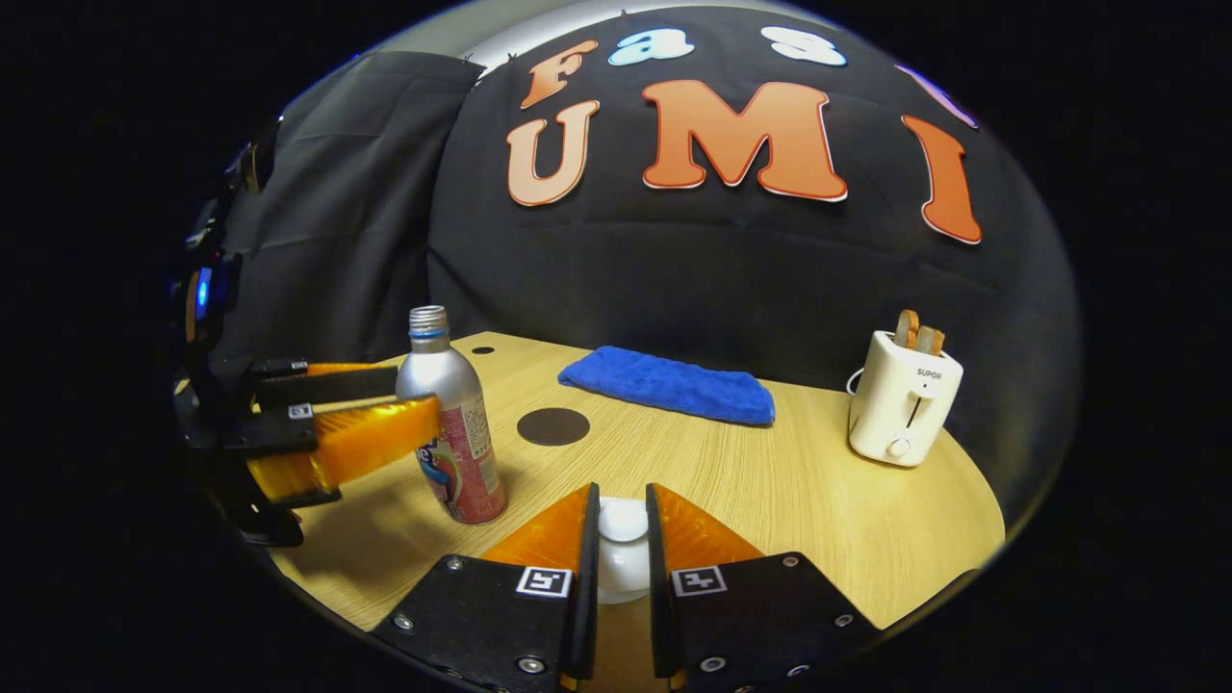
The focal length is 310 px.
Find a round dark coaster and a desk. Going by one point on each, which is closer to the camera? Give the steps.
Round dark coaster: pixel (551, 425), depth ≈ 37.1 cm
Desk: pixel (790, 490), depth ≈ 25.0 cm
Depths: 25.0 < 37.1
Closer to the camera: desk
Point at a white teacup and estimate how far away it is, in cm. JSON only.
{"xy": [622, 573], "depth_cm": 8.7}
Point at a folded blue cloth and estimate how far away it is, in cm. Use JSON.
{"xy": [669, 385], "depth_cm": 47.1}
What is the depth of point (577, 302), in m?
0.642
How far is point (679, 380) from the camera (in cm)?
48.9
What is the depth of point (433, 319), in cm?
16.4
